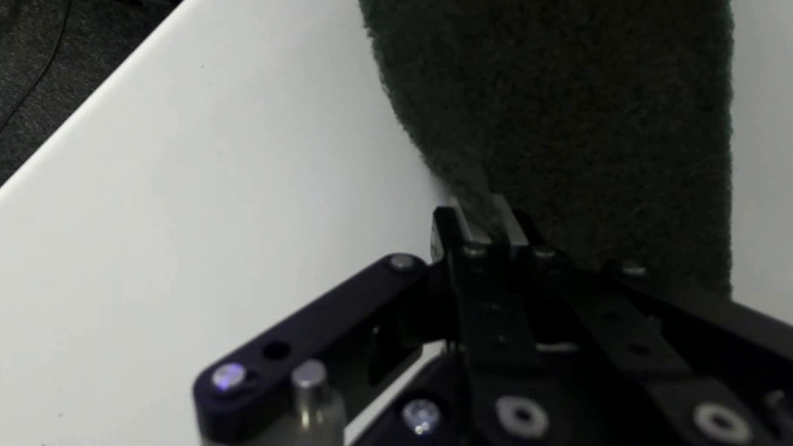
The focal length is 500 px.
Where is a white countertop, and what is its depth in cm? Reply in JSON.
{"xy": [156, 225], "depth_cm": 17.8}
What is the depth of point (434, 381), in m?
0.084
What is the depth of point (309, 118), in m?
0.167
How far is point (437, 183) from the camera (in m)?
0.174
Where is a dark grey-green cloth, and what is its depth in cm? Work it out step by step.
Pixel: (576, 78)
Edges: (390, 101), (729, 106)
Size in pixels = √((729 − 390)² + (106 − 101)²) = 339 px
True size ≈ 10.4 cm
Distance = focal length × true size / size in pixels = 500 × 10.4 / 339 = 15.3 cm
